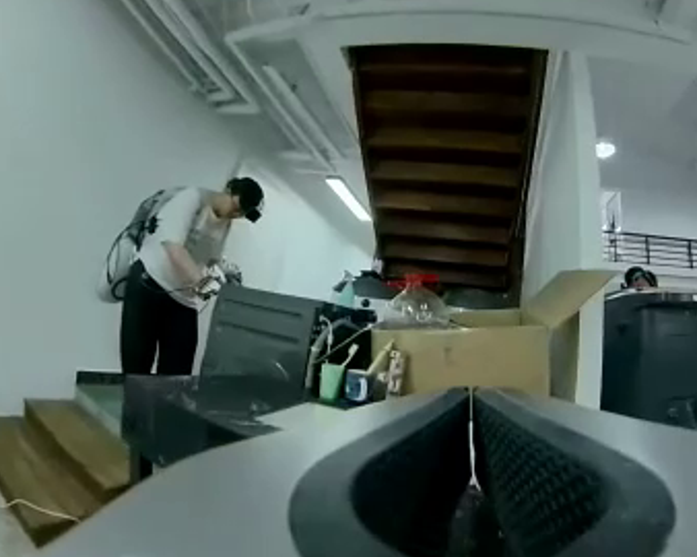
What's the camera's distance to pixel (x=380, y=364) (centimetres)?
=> around 91.8 centimetres
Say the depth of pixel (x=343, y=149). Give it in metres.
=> around 3.092 metres
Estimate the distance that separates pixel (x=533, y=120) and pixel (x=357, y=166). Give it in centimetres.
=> around 210.4 centimetres
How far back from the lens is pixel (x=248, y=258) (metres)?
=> around 3.372 metres
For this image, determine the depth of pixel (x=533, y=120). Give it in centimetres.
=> around 161.9 centimetres
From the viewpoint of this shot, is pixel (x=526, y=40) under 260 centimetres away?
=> yep
